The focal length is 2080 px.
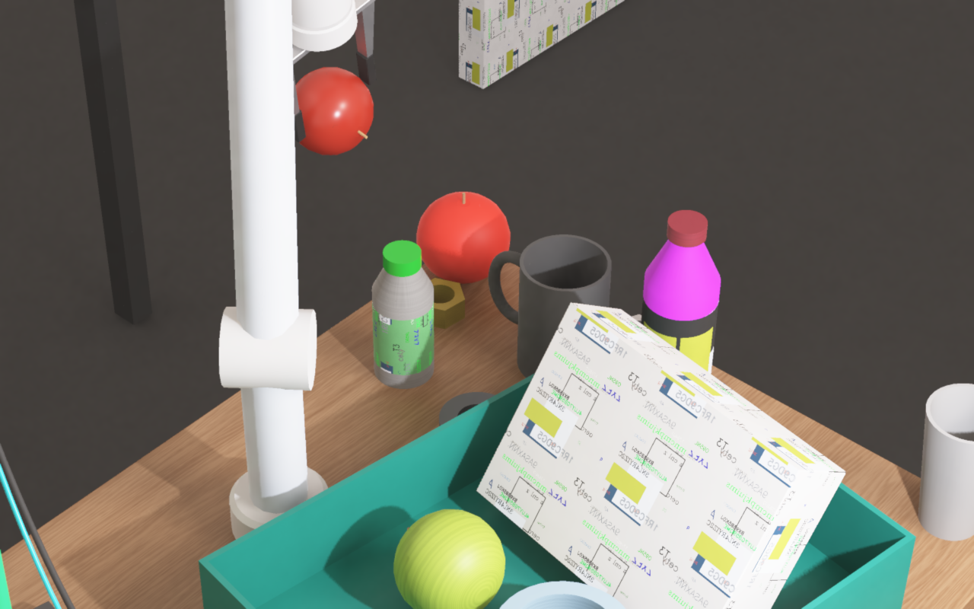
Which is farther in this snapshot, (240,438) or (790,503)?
(240,438)

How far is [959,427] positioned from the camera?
61.04 inches

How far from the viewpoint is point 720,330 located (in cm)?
299.7

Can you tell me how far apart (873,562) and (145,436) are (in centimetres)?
155.5

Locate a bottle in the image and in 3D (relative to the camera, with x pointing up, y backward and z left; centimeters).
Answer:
[402,318], at (-1.1, -163.4, 6.6)

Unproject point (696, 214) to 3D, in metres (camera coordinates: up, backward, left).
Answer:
(0.068, -1.569, -0.158)

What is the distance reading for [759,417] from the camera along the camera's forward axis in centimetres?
144.3

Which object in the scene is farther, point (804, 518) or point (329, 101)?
point (329, 101)

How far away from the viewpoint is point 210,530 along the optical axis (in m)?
1.555

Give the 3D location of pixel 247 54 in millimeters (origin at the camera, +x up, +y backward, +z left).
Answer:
(160, -1329, 153)

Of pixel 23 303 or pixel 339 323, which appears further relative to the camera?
pixel 23 303

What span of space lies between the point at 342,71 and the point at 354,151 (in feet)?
4.907

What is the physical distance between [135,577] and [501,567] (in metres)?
0.273

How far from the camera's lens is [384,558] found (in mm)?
1532

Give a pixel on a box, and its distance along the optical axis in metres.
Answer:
(655, 473), 1.440 metres

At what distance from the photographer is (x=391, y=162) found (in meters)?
3.308

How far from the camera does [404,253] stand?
162.1 cm

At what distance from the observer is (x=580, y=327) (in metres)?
1.491

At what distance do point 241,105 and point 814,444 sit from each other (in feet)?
1.842
